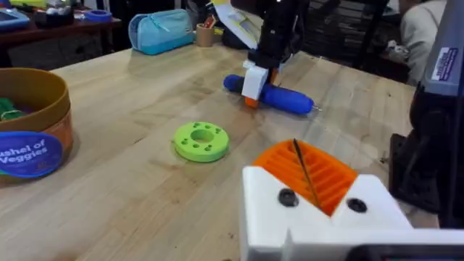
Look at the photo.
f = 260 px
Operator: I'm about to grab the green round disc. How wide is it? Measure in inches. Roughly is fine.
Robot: The green round disc: about 3 inches.
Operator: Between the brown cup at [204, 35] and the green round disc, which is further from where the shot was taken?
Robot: Looks like the brown cup.
